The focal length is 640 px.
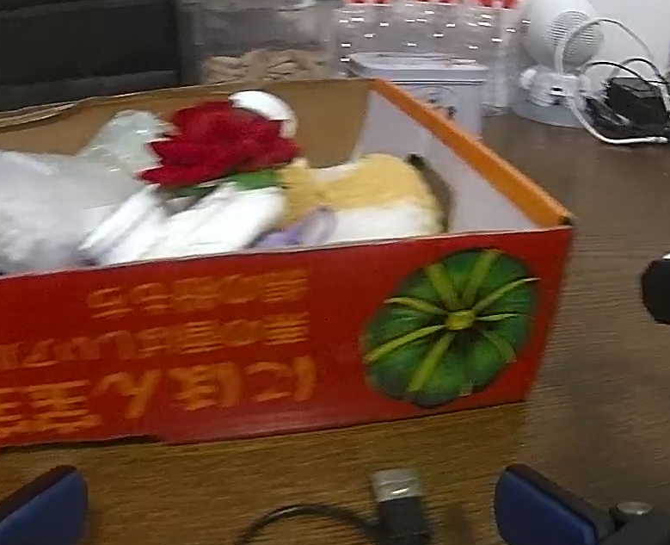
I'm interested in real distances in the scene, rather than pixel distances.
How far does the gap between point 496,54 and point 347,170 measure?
1.297ft

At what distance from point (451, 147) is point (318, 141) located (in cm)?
13.3

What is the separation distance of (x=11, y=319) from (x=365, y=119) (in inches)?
11.09

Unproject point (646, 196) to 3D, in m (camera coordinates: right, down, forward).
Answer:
(0.231, -0.058, 0.435)

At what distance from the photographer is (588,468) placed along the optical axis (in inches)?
7.81

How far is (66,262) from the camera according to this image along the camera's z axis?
247mm

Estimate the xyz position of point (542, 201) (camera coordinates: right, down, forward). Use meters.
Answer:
(0.070, -0.024, 0.210)

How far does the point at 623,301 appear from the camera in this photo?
299mm

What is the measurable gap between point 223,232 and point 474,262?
0.271 feet

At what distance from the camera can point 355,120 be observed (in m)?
0.398

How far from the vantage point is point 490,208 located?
0.245 meters

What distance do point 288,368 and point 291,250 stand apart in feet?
0.133

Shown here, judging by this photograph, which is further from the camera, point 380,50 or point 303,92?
point 380,50

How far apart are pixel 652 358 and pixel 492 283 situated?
0.113m

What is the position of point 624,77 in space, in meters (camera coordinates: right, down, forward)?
(0.318, -0.216, 0.631)

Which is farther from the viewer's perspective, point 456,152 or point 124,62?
point 124,62

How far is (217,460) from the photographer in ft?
0.652

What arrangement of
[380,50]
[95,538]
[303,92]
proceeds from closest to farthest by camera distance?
1. [95,538]
2. [303,92]
3. [380,50]

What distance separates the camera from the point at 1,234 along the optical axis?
23.6 centimetres

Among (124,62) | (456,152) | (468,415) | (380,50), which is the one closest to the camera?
(468,415)

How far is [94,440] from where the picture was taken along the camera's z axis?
20.2 cm

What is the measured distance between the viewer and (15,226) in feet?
0.780

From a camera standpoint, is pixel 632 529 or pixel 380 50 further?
pixel 380 50
